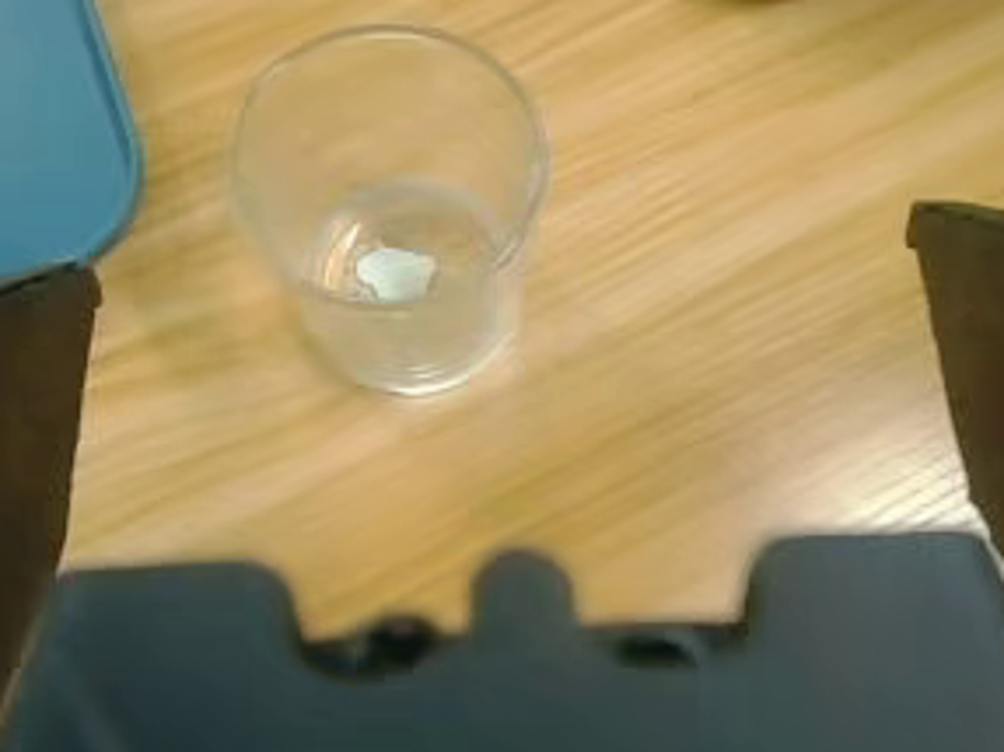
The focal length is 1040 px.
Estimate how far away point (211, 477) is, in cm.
29.2
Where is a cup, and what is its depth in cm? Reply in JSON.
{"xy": [386, 169], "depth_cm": 30.8}
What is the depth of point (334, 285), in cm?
30.6
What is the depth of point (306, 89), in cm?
24.6
